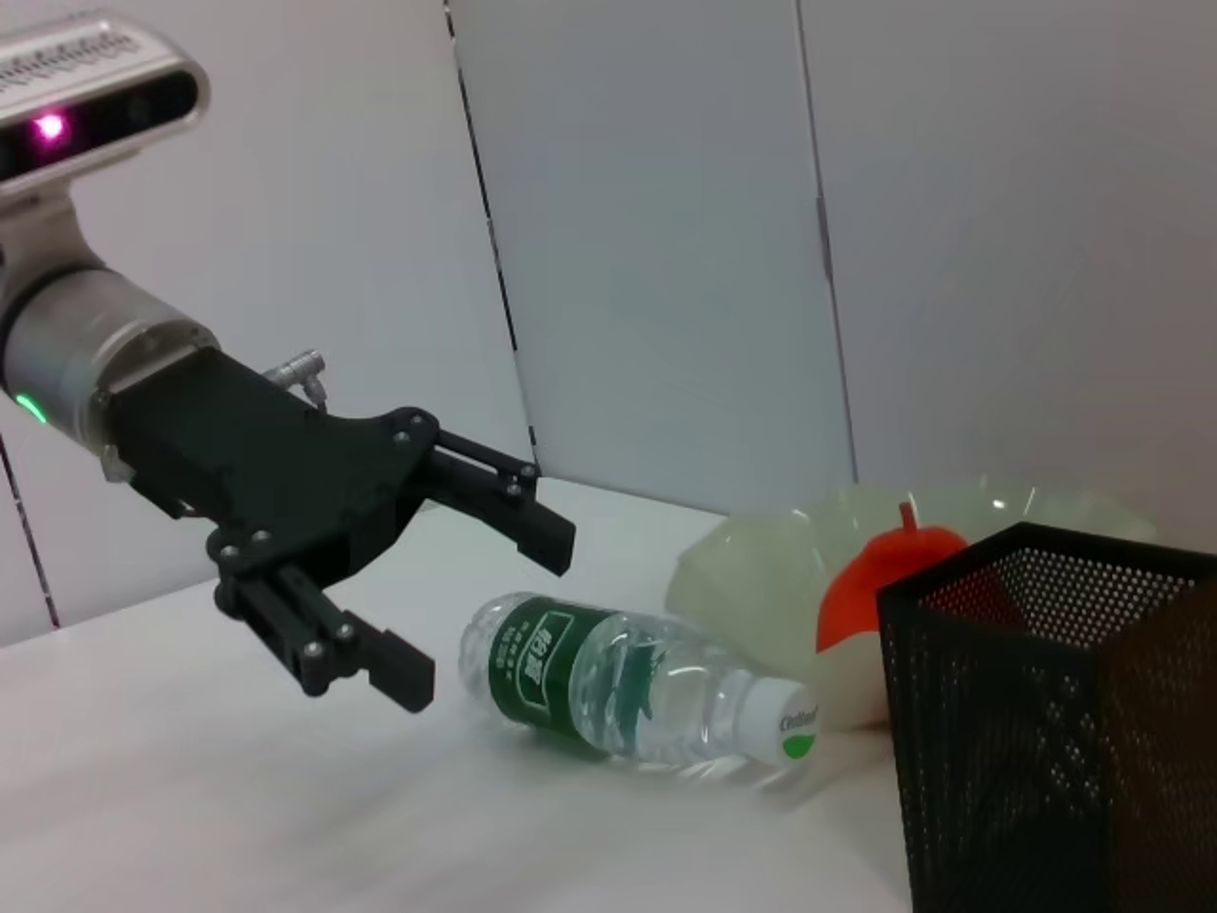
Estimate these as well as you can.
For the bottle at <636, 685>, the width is 6.0 centimeters.
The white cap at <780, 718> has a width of 3.0 centimeters.
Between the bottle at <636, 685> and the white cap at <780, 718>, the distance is 6.7 centimeters.
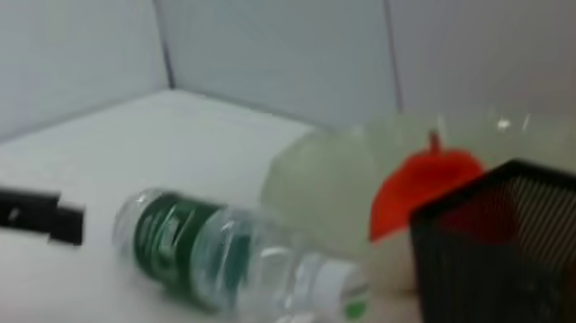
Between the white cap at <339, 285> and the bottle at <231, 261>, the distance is 7.0 centimeters.
